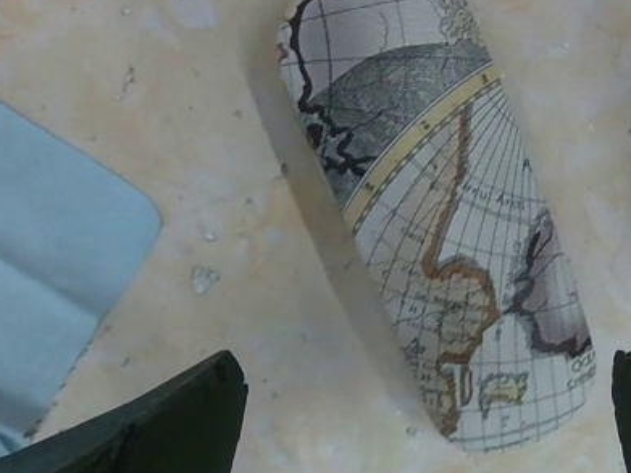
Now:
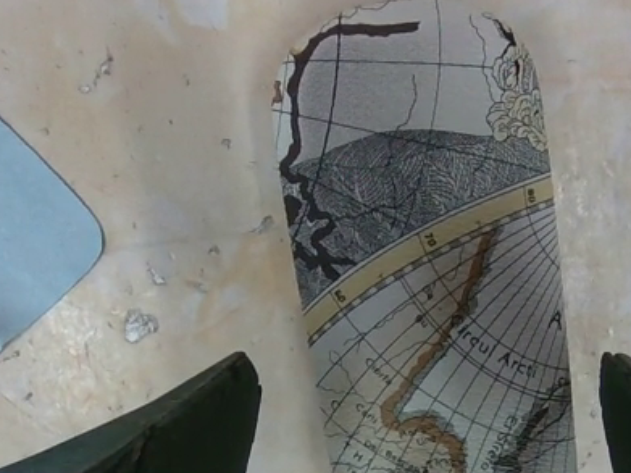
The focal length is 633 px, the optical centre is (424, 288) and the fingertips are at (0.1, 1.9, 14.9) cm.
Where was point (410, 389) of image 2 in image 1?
[439, 242]
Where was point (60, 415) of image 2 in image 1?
[155, 373]
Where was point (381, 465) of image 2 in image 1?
[433, 310]
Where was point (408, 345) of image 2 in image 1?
[429, 208]
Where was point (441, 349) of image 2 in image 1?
[453, 204]
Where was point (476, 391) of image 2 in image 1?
[487, 229]
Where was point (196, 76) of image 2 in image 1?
[202, 68]
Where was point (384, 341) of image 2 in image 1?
[411, 210]
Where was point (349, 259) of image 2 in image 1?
[369, 156]
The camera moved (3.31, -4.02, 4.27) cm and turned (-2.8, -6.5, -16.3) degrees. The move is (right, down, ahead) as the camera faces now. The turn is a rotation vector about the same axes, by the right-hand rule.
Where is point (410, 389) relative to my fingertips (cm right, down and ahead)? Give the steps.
In image 1: (439, 242)
Lens distortion: small
Corrected for the turn = (439, 242) rotated by (2.8, 6.5, 16.3) degrees = (528, 227)
Shift in y = 227 - 389 = -162 px
Pixels from centre = 227 - 288 = -61 px
Depth = (focal length × move down - pixels from centre × move ahead) / shift = (633 × (-4.02) - (-61) × 4.27) / (-162) = (-2544.66 - (-260.47)) / (-162) = -2284.19 / (-162) = 14.1 cm
Right of the camera = (x - centre x) × depth / focal length = (410 - 424) × 14.1 / 633 = -0.3 cm
Down from the camera = (y - centre y) × depth / focal length = (389 - 288) × 14.1 / 633 = 2.2 cm
From the fingertips = (right, down, depth) - fingertips = (-0.3, 2.2, 14.1) - (0.1, 1.9, 14.9) = (-0.4, 0.3, -0.8) cm
Would the fingertips close on that exact spot? yes
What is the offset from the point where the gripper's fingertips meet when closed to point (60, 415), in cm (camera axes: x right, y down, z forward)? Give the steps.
In image 1: (155, 373)
Lens distortion: small
Corrected for the turn = (155, 373) rotated by (2.8, 6.5, 16.3) degrees = (228, 274)
Shift in x = 228 - 60 = 168 px
Pixels from centre = 228 - 424 = -196 px
Depth = (focal length × move right - pixels from centre × move ahead) / shift = (633 × 3.31 - (-196) × 4.27) / 168 = (2095.23 - (-836.92)) / 168 = 2932.15 / 168 = 17.5 cm
Right of the camera ≈ -10.2 cm
Down from the camera ≈ 3.6 cm
From the fingertips = (right, down, depth) - fingertips = (-10.2, 3.6, 17.5) - (0.1, 1.9, 14.9) = (-10.3, 1.7, 2.6) cm
Would the fingertips close on that exact spot? no
